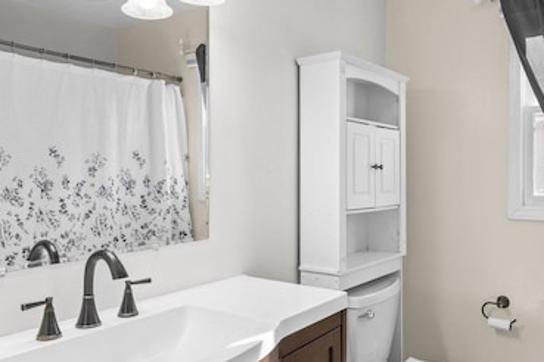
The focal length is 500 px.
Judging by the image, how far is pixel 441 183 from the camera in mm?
2647

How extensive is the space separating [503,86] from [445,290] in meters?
1.13

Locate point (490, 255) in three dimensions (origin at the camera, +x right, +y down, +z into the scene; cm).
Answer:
(113, 39, 249)

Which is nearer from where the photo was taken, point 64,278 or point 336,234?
point 64,278

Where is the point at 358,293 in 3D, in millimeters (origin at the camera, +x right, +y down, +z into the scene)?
(393, 504, 2200)

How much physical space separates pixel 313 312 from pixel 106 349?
0.55 m

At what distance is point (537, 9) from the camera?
2257 millimetres

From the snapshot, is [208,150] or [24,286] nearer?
[24,286]

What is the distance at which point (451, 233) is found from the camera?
2617mm

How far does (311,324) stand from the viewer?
4.72ft

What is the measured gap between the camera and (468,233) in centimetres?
256

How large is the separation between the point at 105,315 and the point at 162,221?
0.34 metres

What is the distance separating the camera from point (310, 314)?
4.65 feet

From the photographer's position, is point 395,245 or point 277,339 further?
point 395,245

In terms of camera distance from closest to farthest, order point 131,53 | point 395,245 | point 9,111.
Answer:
point 9,111 → point 131,53 → point 395,245

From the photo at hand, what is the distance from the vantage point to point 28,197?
131 cm

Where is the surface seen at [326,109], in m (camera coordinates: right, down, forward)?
(0.23, -0.30, 2.05)

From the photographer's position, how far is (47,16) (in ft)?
4.46

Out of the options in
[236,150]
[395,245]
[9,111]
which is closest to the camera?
[9,111]

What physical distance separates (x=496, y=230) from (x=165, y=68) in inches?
71.7

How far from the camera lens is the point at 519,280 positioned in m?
2.40

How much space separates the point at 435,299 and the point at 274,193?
125 cm

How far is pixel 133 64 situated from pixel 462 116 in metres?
1.77
